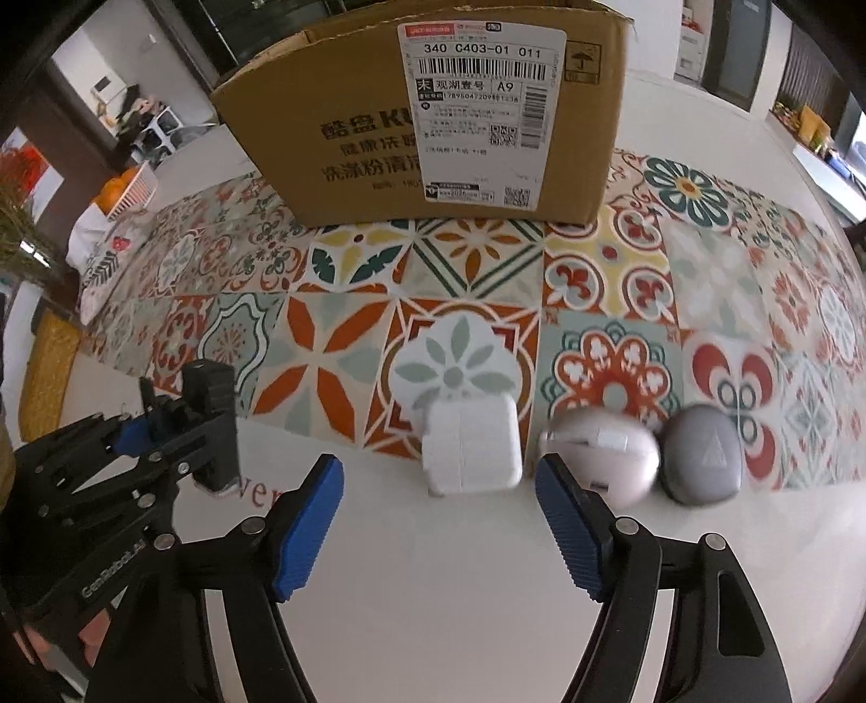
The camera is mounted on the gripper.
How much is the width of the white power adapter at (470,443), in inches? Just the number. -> 1.7
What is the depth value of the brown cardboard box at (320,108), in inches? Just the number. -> 5.4
